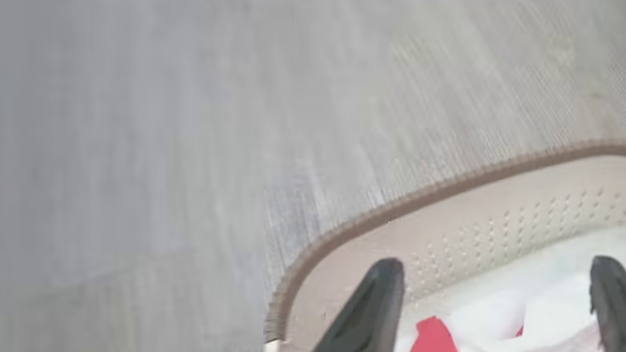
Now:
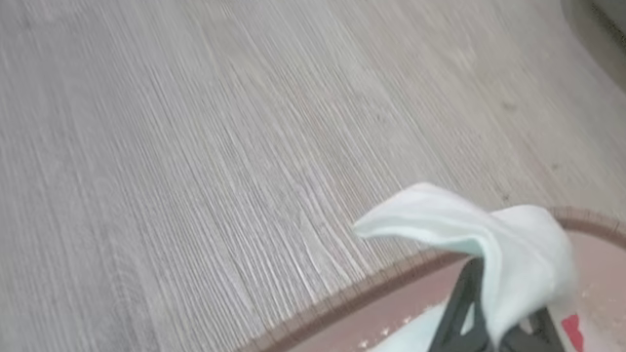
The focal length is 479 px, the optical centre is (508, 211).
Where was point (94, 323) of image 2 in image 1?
[279, 211]
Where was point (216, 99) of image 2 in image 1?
[376, 70]
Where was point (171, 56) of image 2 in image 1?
[346, 36]
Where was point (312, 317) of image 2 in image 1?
[456, 183]
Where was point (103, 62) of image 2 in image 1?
[299, 37]
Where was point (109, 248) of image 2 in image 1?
[294, 163]
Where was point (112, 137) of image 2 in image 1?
[301, 89]
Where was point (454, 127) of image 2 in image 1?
[551, 107]
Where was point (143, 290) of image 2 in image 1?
[315, 194]
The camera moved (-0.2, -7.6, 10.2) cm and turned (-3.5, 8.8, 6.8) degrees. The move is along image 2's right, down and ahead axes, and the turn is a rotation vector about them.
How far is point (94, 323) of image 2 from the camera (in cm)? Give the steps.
Same point in image 1: (279, 211)
Lens distortion: too large to triangulate
Estimated depth ≈ 32.6 cm
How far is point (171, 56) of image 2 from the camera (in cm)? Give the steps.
Same point in image 1: (346, 36)
Lens distortion: too large to triangulate
Estimated depth ≈ 42.5 cm
